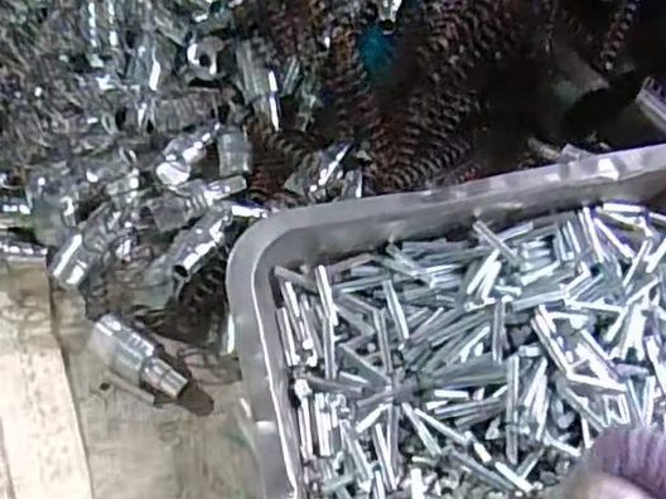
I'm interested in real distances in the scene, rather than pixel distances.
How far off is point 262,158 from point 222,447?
0.512ft

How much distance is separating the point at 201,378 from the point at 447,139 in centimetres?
17.8

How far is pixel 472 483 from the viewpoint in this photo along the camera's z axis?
0.314 metres

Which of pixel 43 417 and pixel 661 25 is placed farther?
pixel 661 25

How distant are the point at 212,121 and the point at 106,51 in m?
0.065

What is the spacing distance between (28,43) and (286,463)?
262mm

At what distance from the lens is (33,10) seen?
404 mm

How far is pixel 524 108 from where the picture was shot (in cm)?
44.2

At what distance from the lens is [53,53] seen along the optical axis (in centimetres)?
40.3

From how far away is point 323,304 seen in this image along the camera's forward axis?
342mm

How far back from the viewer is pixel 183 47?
418 mm

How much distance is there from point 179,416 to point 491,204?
17.7cm

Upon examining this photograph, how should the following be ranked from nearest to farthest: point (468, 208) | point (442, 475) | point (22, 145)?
point (442, 475)
point (468, 208)
point (22, 145)

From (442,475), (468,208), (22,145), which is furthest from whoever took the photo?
(22,145)

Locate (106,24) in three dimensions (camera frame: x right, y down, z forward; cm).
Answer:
(-11.9, -11.8, 40.3)

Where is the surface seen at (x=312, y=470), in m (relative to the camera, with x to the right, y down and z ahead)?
(-0.009, 0.094, 0.315)

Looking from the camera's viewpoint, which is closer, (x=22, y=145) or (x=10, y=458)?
(x=10, y=458)

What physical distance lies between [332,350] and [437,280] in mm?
59

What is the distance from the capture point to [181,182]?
39.8 cm

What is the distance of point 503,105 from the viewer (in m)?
0.445

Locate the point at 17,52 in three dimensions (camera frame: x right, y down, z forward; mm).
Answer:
(-167, -104, 404)

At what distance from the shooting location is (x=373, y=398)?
1.087ft
